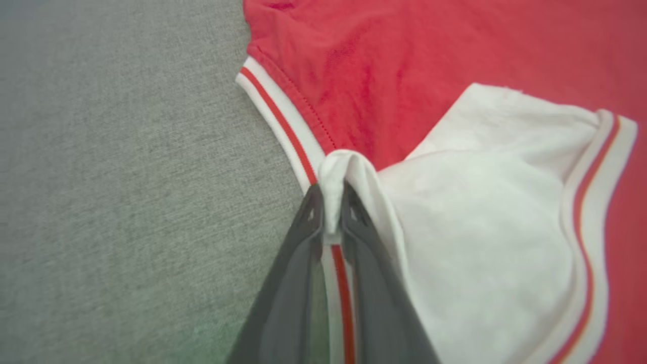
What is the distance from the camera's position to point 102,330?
8.3 cm

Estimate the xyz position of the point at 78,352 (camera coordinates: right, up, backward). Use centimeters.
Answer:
(-8.8, -6.5, -8.1)

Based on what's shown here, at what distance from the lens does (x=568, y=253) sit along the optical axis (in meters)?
0.086

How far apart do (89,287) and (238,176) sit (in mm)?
70

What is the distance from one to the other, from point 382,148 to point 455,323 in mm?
68

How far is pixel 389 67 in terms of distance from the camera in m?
0.119

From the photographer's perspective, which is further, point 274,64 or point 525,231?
point 274,64

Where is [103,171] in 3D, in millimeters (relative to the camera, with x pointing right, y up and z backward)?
(-99, 0, -107)

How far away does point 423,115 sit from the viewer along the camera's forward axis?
11.1 cm

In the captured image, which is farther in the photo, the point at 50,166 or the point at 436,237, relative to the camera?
the point at 50,166

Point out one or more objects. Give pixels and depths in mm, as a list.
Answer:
- white sleeve (480, 217): 85 mm

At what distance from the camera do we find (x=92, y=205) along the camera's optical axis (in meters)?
0.101

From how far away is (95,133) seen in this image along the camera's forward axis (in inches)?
4.53

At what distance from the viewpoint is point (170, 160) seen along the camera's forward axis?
0.108 meters

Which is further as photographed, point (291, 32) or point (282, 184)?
point (291, 32)

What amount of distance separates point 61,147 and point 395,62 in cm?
16.7

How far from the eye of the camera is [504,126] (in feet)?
0.343

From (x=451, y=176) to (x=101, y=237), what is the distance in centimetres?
14.0
